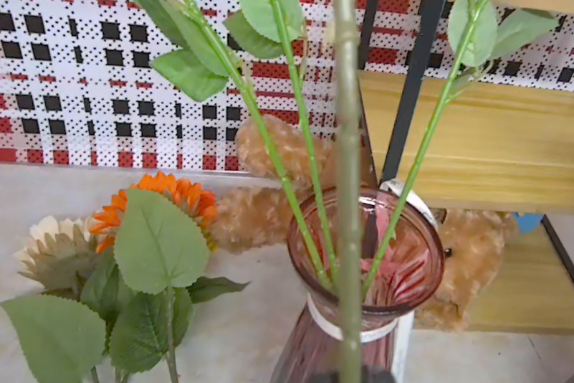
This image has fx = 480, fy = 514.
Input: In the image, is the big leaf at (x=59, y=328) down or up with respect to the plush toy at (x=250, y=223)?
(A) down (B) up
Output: (A)
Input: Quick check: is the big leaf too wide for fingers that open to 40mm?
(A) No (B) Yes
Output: (B)
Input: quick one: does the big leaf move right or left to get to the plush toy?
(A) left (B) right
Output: (B)
